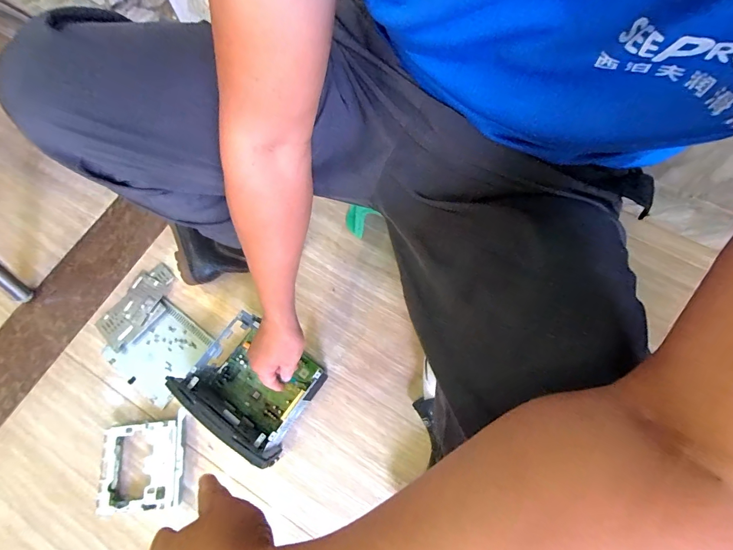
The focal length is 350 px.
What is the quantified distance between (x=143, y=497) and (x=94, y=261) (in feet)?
1.583

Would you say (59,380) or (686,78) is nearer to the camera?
(686,78)

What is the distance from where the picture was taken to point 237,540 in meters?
0.196

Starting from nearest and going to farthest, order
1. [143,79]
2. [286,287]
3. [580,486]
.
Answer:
[580,486], [143,79], [286,287]

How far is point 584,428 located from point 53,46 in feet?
1.541

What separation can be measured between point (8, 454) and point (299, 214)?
0.747 meters

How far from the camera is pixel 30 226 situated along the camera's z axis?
766 mm

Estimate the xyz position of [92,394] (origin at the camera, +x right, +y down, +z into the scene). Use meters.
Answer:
(-0.516, 0.225, 0.658)

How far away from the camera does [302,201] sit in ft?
1.280

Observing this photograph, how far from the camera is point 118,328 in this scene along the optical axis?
0.701m

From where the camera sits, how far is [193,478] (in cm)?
62.4

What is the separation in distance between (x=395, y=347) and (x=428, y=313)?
15.23 inches

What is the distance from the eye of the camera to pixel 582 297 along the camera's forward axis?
28.3 centimetres

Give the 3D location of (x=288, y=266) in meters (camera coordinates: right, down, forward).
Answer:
(-0.096, -0.010, 0.431)

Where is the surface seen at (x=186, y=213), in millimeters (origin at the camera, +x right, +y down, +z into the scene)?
(-239, -82, 465)

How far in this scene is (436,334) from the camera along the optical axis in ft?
1.018

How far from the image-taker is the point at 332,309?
0.722 meters

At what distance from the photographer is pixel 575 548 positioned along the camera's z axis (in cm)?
13.7

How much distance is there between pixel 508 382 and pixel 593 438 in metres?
0.098

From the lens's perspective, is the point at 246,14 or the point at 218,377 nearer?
the point at 246,14

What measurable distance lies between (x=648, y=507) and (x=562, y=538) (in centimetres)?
3.5

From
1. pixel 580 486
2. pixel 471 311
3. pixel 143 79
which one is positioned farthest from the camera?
pixel 143 79

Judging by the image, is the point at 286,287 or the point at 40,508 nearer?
the point at 286,287
